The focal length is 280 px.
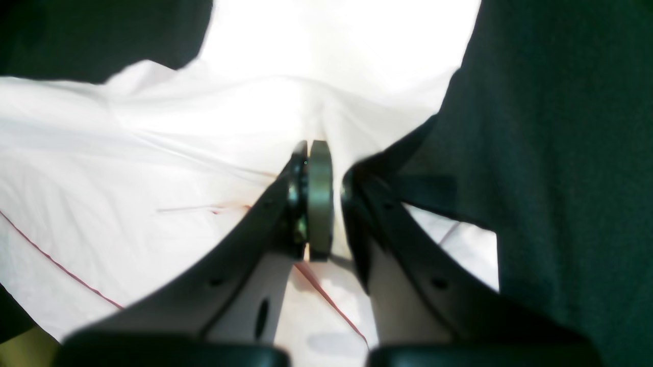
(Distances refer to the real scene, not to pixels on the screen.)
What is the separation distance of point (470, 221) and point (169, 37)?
0.875ft

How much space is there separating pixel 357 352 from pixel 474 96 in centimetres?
19.6

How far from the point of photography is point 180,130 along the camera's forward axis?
226 millimetres

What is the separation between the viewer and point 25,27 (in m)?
0.281

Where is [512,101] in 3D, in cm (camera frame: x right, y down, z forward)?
(10.5, -4.7, 15.7)

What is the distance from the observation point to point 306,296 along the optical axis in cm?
21.9

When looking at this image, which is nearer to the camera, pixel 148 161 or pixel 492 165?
pixel 492 165

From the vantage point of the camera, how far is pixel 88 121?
257 mm

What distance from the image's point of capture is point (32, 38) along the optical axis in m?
0.280

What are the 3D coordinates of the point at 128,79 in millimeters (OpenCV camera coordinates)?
(-176, -92, 246)

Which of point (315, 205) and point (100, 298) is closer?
point (315, 205)

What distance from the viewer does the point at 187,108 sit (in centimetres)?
22.0

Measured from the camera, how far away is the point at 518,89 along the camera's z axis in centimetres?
15.6

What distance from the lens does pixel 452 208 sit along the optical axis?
0.176m

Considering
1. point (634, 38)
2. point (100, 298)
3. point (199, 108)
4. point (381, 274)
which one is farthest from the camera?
point (100, 298)

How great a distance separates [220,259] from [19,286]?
0.481 m

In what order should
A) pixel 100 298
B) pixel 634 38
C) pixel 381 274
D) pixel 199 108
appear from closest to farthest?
1. pixel 381 274
2. pixel 634 38
3. pixel 199 108
4. pixel 100 298

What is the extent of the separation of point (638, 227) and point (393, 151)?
0.137 m

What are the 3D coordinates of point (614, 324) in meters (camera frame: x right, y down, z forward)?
(0.165, 0.081, 0.157)

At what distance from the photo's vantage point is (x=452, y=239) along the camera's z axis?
6.94 inches

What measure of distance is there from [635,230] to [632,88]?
0.075 m

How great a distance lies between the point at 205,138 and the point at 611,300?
286 mm

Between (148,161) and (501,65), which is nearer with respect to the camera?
(501,65)
